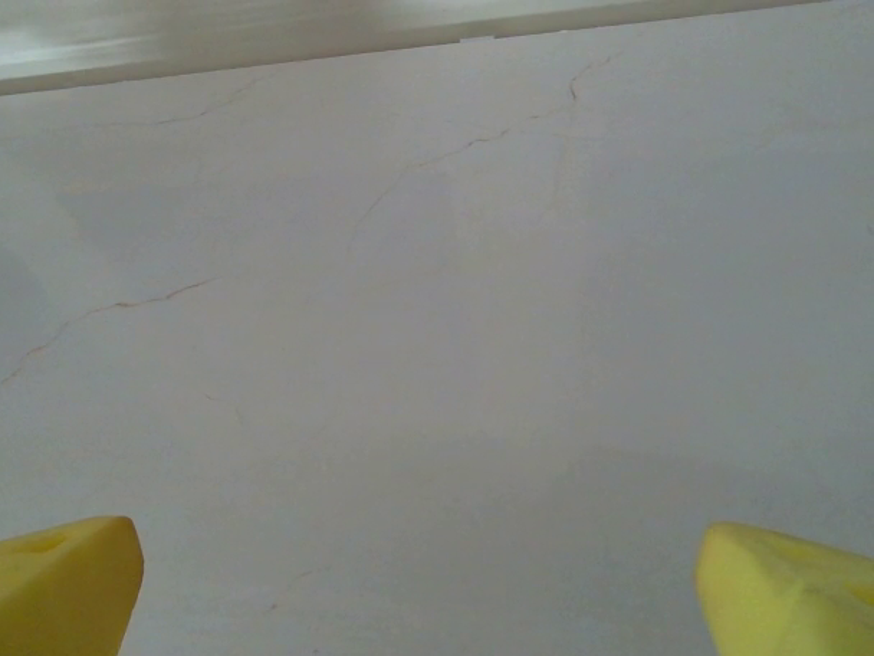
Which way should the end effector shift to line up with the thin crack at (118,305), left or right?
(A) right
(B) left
B

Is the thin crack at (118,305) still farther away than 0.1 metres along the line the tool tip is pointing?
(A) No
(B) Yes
B

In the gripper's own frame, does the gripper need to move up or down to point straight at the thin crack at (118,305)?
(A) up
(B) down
B

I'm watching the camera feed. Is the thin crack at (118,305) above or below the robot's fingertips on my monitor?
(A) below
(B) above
B

